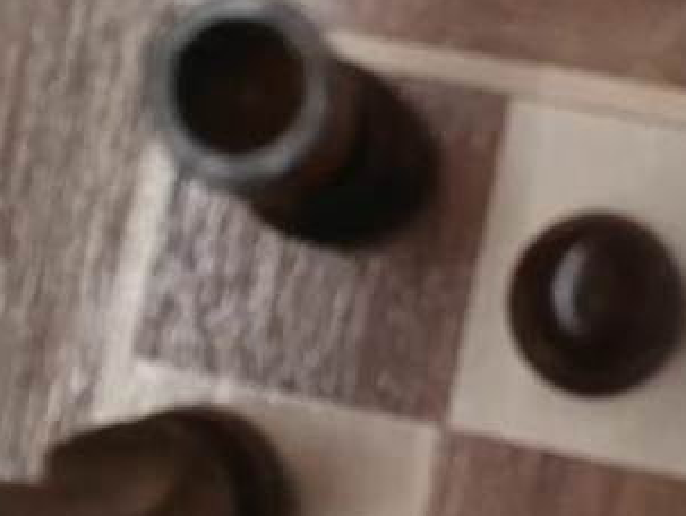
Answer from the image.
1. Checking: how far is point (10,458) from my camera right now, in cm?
It's about 11.0 cm away.
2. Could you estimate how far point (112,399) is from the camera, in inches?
Estimated at 4.3 in.
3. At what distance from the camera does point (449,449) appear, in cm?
It's 10.2 cm away.
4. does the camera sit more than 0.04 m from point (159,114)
yes
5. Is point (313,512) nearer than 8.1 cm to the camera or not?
no
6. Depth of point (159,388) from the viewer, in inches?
It's 4.2 in away.
